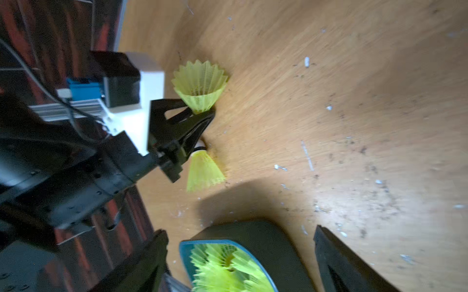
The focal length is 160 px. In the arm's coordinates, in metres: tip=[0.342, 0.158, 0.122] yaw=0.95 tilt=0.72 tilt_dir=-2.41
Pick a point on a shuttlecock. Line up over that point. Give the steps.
Shuttlecock: pixel (199, 82)
Where the gripper would land: (304, 168)
Error right in the image ≈ -0.149 m
Error up in the image ≈ 0.083 m
Image right, in the arm's axes = (cos(yaw), sin(yaw)) = (cos(0.95), sin(0.95)) = (0.582, 0.813)
Image up, in the arm's axes = (-sin(yaw), cos(yaw)) = (-0.813, 0.582)
Move = error right × image right + error up × image up = -0.149 × (0.582, 0.813) + 0.083 × (-0.813, 0.582) = (-0.154, -0.073) m
Goal = tip + move = (0.342, 0.158) + (-0.154, -0.073) = (0.188, 0.085) m
Length of the move = √((-0.154)² + (-0.073)²) = 0.170 m
Lined up to begin with (within 0.02 m)? 0.170 ≥ 0.02, so no
